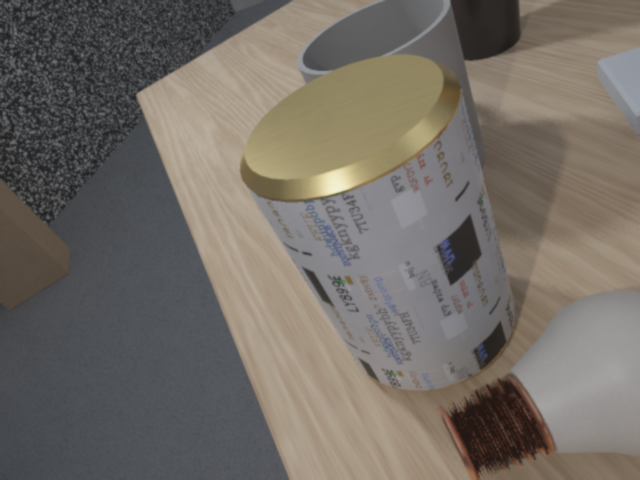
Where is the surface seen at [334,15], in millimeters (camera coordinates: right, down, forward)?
(17, -269, 594)

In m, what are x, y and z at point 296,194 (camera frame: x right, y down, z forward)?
(-0.006, -0.012, 0.136)

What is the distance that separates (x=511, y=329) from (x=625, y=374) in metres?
0.066

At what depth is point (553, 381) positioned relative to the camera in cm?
14.1

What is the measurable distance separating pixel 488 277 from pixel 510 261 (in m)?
0.064

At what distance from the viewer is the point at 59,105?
7.489 feet

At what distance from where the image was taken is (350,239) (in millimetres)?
142

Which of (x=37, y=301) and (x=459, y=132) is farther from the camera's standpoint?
(x=37, y=301)

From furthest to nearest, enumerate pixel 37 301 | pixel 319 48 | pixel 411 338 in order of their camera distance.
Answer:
1. pixel 37 301
2. pixel 319 48
3. pixel 411 338

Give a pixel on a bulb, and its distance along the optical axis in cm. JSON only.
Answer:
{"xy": [560, 391], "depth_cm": 13.9}

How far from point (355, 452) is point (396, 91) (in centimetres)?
13.4

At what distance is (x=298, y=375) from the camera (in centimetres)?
22.9

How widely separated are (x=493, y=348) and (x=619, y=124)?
158 mm

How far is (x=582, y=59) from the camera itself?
32.1cm

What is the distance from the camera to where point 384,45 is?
29.5 centimetres

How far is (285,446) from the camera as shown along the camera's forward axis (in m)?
0.206

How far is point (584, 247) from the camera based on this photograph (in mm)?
217

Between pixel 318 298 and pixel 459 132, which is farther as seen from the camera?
pixel 318 298
